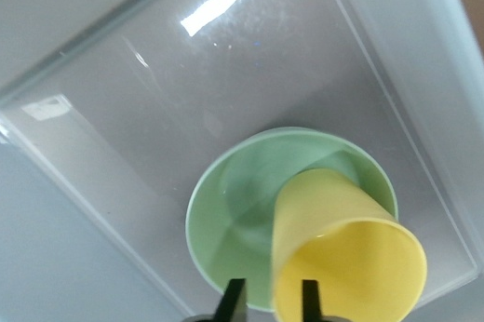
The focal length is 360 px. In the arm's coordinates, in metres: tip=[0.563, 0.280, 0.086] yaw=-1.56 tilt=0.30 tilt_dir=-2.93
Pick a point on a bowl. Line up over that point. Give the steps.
Bowl: pixel (237, 207)
Spot straight below the gripper: (273, 300)
Gap right in the picture ≈ -0.022 m
Gap up in the picture ≈ 0.007 m
Picture right, in the arm's axes = (cos(yaw), sin(yaw)) = (cos(-1.56), sin(-1.56)) = (0.011, -1.000)
Picture up, in the arm's axes = (-sin(yaw), cos(yaw)) = (1.000, 0.011)
Move = gap right * picture right + gap up * picture up = -0.022 * (0.011, -1.000) + 0.007 * (1.000, 0.011) = (0.007, 0.022) m
Goal = tip + move = (0.563, 0.280) + (0.007, 0.022) = (0.570, 0.302) m
Distance to move = sqrt(0.007^2 + 0.022^2) = 0.023 m
Already lined up (within 0.02 m)? 0.023 >= 0.02, so no
